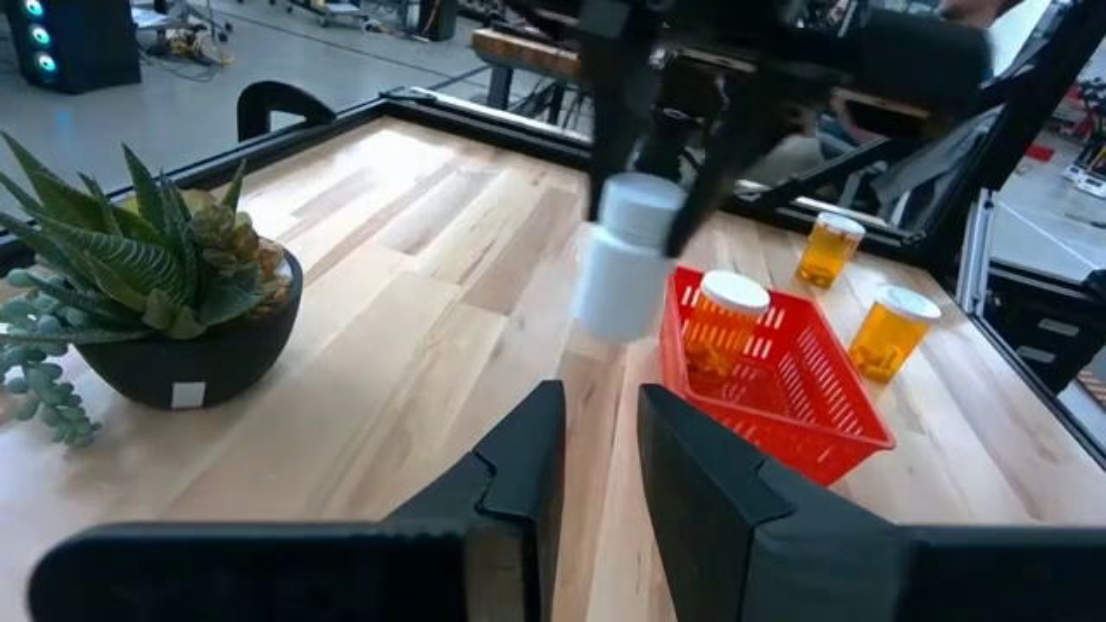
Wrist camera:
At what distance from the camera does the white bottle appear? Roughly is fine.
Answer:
Relative to the camera, the white bottle sits at a depth of 9 in.
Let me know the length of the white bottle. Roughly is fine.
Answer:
At its longest, the white bottle measures roughly 3 in.
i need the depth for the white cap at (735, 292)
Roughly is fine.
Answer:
In this image, the depth of the white cap at (735, 292) is roughly 14 in.
